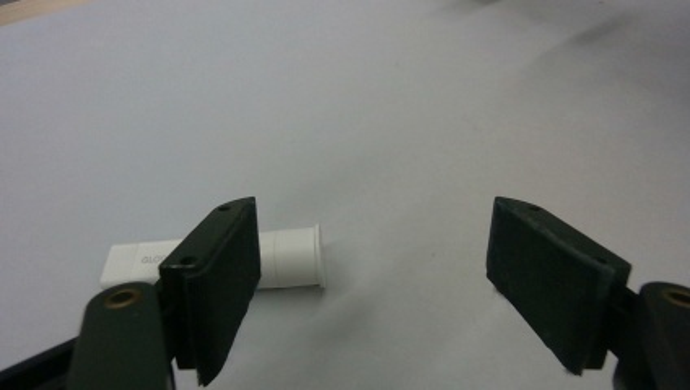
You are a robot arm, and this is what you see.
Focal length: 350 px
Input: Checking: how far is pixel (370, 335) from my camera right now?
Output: Approximately 14.7 centimeters.
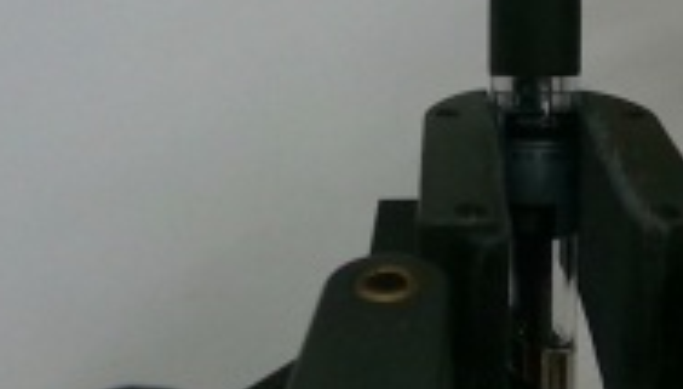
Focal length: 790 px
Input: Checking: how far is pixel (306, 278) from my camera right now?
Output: Approximately 19.5 centimeters.
